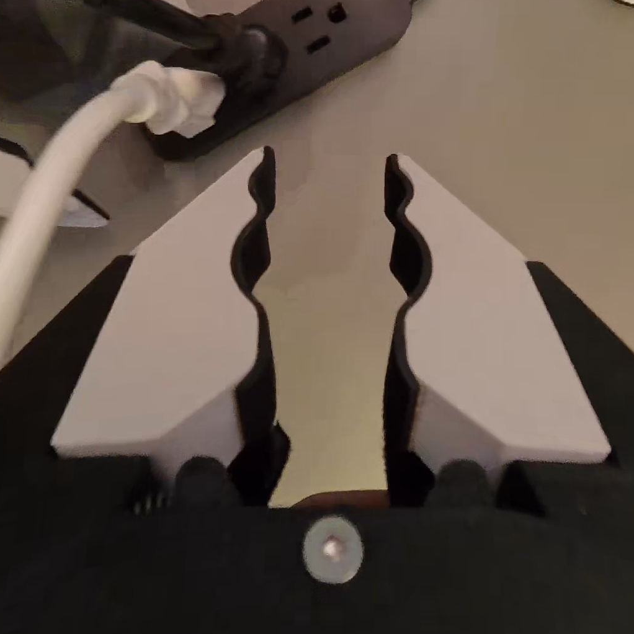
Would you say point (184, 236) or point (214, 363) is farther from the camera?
Point (184, 236)
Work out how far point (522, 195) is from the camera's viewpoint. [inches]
~8.5 inches
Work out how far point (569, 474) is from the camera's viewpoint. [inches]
~2.6 inches
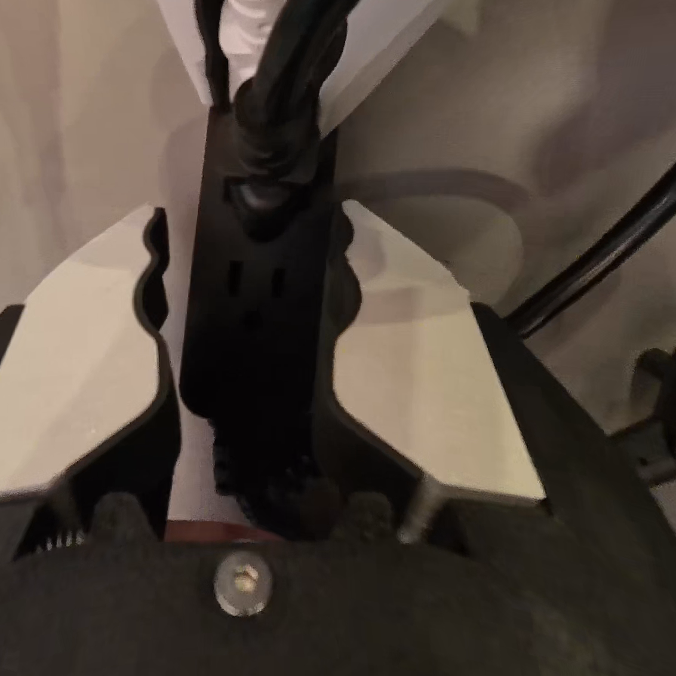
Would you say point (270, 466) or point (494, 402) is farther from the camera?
Point (270, 466)
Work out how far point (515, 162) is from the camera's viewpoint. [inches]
~6.5 inches
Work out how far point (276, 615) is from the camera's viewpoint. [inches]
~2.1 inches
